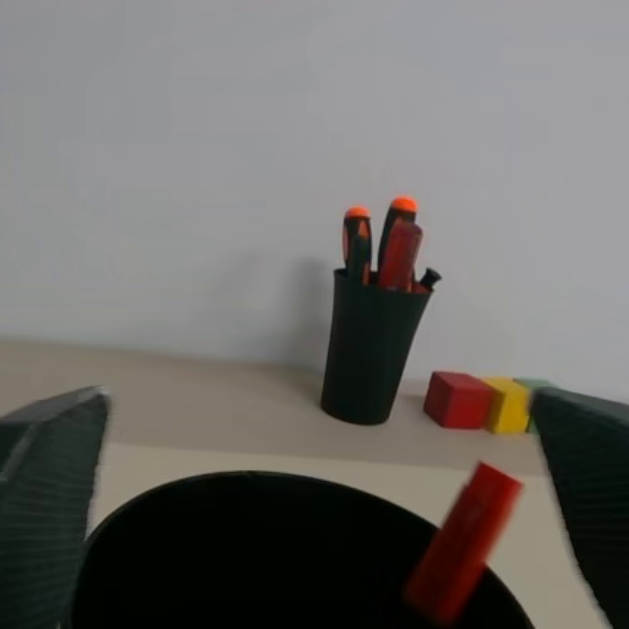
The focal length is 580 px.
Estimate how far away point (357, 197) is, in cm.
53.9
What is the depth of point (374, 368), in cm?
47.2
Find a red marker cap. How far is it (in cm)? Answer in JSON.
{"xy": [460, 543], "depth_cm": 12.9}
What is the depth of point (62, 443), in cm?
7.9
